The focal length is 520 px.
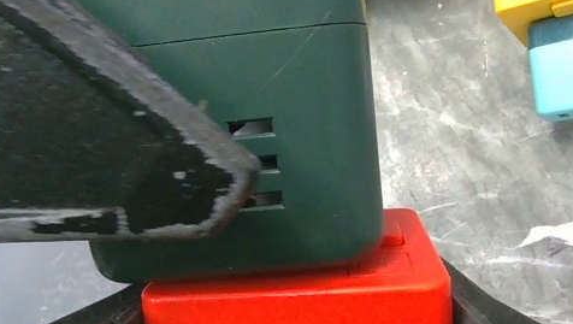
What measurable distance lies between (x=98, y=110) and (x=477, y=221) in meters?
0.258

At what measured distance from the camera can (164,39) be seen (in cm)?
8.8

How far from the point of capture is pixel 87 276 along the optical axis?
1.690ft

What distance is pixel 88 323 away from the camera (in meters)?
0.092

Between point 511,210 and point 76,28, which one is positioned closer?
point 76,28

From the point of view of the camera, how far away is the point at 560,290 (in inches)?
10.00

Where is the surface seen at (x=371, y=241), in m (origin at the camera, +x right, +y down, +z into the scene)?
(0.015, 0.014, 0.092)

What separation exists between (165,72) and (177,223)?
3.0cm

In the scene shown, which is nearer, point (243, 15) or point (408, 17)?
point (243, 15)

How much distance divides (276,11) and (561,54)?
0.634ft

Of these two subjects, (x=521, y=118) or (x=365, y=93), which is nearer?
(x=365, y=93)

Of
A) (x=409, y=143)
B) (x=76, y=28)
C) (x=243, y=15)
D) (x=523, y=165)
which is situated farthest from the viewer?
(x=409, y=143)

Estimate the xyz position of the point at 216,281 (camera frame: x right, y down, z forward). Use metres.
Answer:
(-0.013, 0.022, 0.097)

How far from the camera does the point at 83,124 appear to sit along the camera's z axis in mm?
68

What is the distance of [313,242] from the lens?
9.0 centimetres

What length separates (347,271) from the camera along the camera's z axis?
96 millimetres

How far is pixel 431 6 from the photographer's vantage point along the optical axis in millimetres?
319

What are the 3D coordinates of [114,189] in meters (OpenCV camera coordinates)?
(-0.022, 0.004, 0.069)

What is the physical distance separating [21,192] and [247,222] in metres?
0.035

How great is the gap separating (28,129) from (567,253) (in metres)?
0.261

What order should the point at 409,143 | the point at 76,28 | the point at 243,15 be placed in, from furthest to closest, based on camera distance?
the point at 409,143 → the point at 243,15 → the point at 76,28

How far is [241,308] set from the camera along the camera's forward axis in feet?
0.300

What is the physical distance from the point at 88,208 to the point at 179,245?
0.025 metres
